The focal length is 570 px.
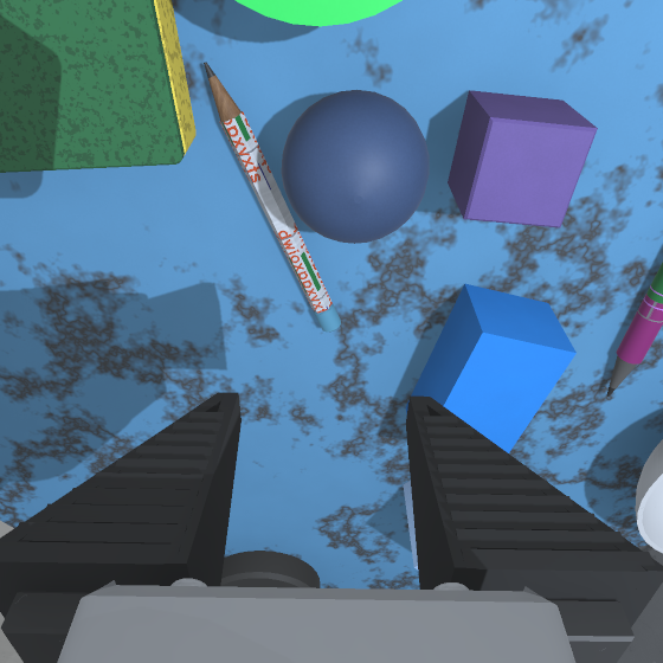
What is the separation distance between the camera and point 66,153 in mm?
211

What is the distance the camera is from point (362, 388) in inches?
12.82

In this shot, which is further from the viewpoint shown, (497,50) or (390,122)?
(497,50)

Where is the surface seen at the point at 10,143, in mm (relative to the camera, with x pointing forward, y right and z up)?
(209, -119, 69)

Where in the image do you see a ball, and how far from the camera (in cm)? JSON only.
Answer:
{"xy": [355, 166], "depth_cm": 19.1}

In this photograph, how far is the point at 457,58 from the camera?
22.1 cm

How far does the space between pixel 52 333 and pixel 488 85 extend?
0.245 metres

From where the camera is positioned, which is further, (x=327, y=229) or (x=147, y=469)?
(x=327, y=229)

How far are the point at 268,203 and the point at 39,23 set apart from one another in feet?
0.334

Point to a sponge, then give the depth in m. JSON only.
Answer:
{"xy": [91, 85], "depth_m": 0.197}

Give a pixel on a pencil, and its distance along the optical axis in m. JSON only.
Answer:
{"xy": [272, 203], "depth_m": 0.246}

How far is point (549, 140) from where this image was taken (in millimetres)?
202

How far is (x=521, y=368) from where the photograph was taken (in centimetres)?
26.3

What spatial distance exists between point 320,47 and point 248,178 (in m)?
0.059

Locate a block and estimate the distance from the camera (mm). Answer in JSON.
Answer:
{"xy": [517, 159], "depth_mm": 206}

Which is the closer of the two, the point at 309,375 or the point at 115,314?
the point at 115,314

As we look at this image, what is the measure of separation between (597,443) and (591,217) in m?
0.161

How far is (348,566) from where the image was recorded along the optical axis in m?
0.436

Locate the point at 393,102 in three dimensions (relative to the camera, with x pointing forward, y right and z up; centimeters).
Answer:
(20.3, 2.2, 8.2)

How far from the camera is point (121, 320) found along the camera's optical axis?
0.295 meters

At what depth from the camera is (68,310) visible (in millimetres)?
292
